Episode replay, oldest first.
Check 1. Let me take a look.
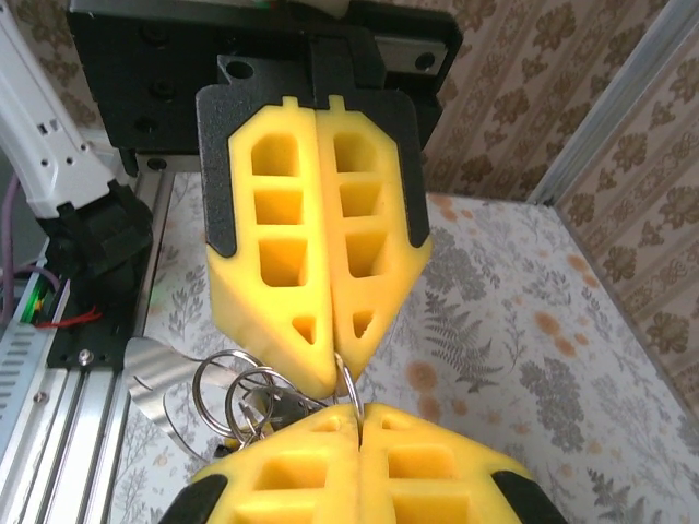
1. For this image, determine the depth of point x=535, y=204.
84.4 cm
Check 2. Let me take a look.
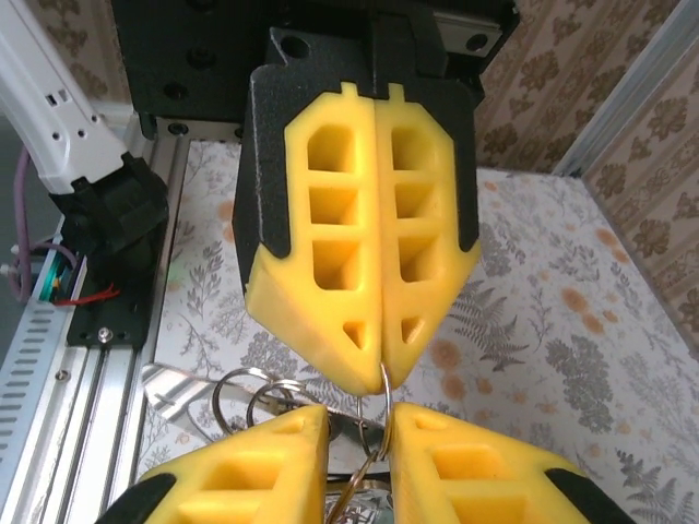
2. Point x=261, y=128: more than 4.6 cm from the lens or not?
yes
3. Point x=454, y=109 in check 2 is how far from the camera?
9.9 cm
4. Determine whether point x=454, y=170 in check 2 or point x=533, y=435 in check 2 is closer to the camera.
point x=454, y=170 in check 2
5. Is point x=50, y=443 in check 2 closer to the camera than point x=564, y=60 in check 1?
yes
